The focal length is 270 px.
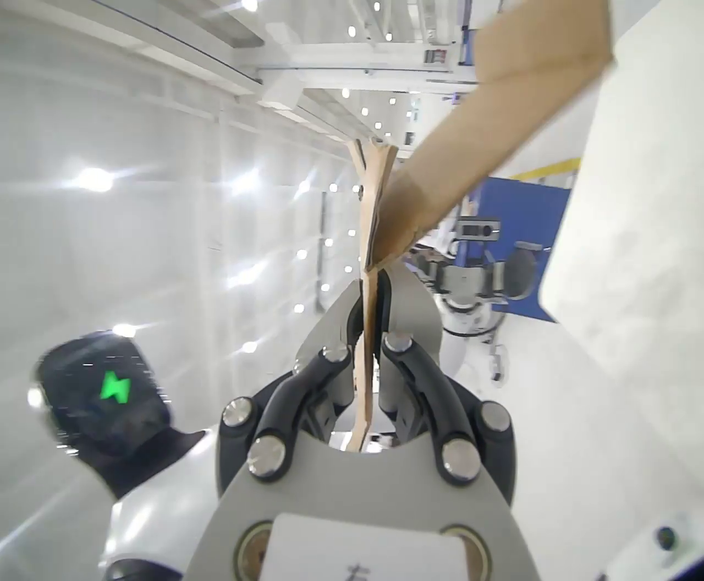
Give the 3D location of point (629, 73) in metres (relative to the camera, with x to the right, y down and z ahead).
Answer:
(0.513, -0.400, 0.465)

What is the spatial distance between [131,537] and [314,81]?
18.557 feet

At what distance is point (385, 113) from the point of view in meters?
6.913

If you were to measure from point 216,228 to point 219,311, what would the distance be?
52.73 inches

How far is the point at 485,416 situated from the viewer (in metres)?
0.067

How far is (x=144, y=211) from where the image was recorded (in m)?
3.102

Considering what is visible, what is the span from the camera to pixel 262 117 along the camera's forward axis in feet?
14.848

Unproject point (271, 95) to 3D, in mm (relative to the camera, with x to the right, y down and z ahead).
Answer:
(-1490, -3022, 4180)

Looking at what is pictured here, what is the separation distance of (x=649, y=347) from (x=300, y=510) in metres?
0.470

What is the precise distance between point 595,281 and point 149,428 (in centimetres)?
80.6

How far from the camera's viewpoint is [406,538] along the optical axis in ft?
0.144

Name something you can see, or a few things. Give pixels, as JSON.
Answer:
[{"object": "cardboard", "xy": [495, 110]}]

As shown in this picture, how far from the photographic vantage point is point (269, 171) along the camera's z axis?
15.910 ft

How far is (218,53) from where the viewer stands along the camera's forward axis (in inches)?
136.64

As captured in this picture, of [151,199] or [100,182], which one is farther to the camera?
[151,199]

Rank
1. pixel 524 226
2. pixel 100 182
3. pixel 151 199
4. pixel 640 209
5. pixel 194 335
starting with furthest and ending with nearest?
pixel 194 335
pixel 151 199
pixel 100 182
pixel 524 226
pixel 640 209

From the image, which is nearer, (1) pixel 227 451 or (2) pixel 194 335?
(1) pixel 227 451

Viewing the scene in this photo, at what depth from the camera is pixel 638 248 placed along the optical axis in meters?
0.384
